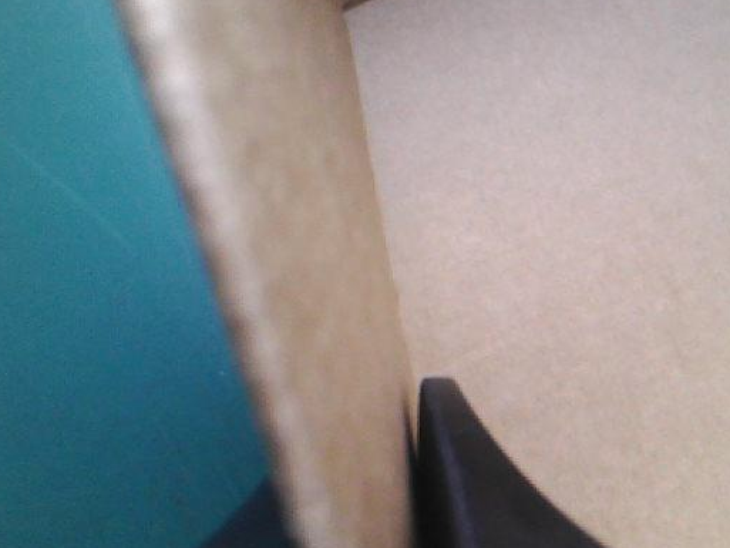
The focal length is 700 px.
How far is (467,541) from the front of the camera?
2.85 inches

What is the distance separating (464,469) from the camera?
87 mm

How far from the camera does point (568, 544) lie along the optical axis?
0.07m

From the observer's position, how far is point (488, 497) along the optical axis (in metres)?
0.08

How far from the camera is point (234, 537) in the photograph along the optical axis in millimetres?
75
